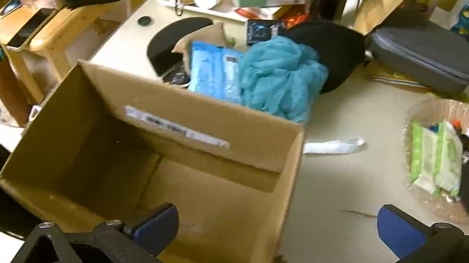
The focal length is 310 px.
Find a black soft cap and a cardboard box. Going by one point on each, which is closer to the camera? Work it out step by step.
Black soft cap: pixel (339, 46), depth ≈ 44.0 cm
Cardboard box: pixel (115, 145), depth ≈ 39.7 cm
Comparison: 39.7 < 44.0
Closer to the camera: cardboard box
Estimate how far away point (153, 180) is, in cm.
39.1
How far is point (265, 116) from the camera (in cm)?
27.1
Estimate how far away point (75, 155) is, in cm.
31.3
